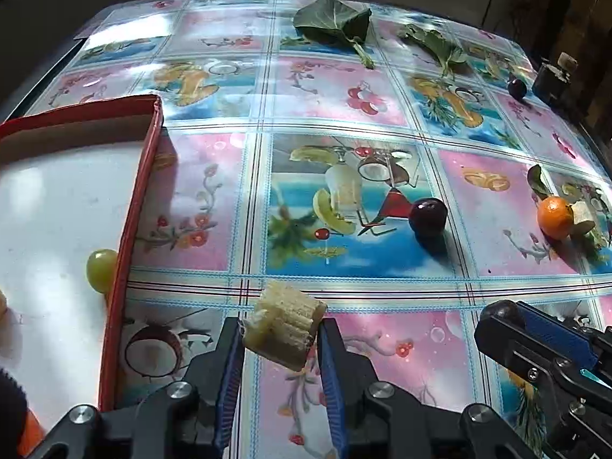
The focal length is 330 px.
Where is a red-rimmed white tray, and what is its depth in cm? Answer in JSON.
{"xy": [52, 187], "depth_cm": 22.6}
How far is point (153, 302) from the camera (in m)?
0.18
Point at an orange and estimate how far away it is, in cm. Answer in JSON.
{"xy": [554, 214], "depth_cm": 20.4}
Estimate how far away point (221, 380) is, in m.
0.09
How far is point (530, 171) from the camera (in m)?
0.25
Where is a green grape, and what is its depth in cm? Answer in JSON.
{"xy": [103, 260], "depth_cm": 17.1}
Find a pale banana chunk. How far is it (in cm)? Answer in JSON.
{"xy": [285, 318], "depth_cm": 11.3}
